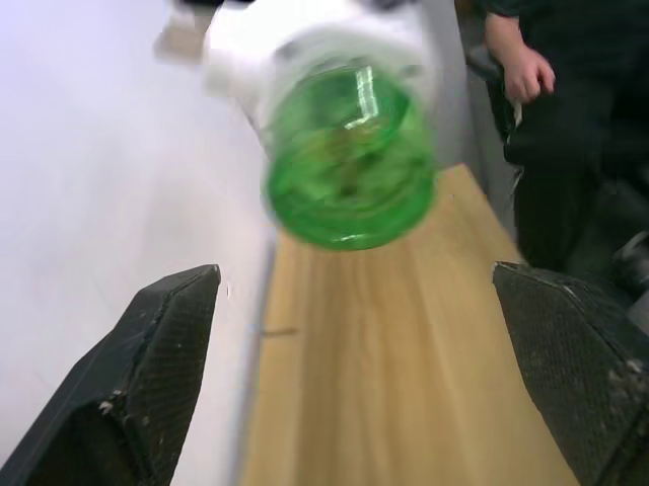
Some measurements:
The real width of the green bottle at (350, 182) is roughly four centimetres.
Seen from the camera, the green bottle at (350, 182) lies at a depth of ten centimetres.
